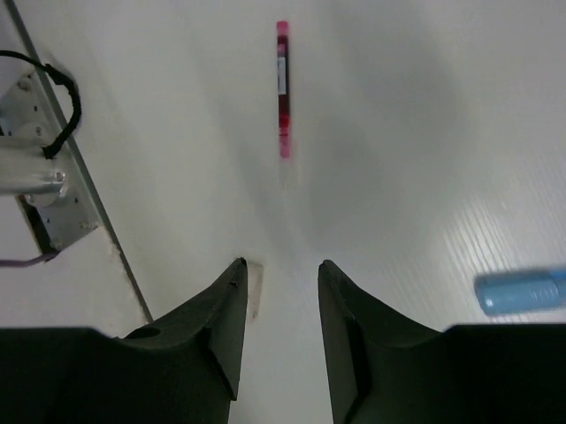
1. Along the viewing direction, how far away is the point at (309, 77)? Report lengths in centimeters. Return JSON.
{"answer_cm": 28.8}
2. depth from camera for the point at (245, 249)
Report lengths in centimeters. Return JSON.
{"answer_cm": 33.7}
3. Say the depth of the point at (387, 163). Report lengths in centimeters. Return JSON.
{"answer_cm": 27.5}
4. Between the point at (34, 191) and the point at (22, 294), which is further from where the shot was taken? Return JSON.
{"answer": "point at (22, 294)"}
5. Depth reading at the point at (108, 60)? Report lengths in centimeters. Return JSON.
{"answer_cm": 36.6}
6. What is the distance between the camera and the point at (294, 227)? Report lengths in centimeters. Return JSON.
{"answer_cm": 31.4}
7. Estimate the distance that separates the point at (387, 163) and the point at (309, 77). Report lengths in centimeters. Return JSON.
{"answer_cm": 9.7}
